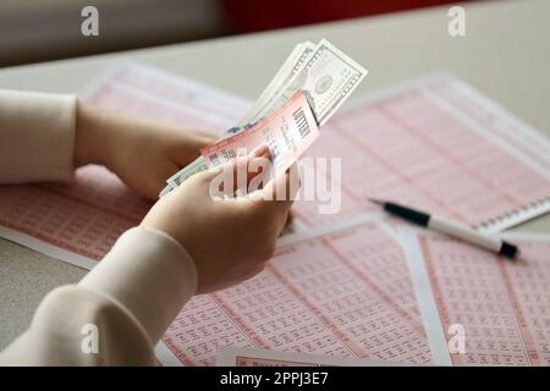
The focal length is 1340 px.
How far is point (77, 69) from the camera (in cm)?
111.6
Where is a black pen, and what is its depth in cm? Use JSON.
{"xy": [450, 229], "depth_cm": 97.3}
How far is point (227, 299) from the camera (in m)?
0.90
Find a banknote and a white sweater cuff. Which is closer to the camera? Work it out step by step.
Banknote: pixel (290, 78), depth ~ 90.4 cm
White sweater cuff: pixel (147, 277), depth ~ 80.0 cm
Depths: 80.0 < 90.4
Answer: white sweater cuff
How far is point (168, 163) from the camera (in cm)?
95.1
